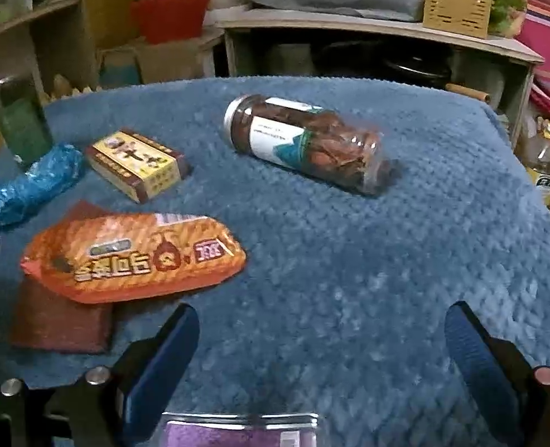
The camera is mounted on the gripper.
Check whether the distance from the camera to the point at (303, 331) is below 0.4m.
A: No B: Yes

B

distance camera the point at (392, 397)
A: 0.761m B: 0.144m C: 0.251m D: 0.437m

B

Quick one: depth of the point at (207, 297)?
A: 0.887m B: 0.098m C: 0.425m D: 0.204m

D

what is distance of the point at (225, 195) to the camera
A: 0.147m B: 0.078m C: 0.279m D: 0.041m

C

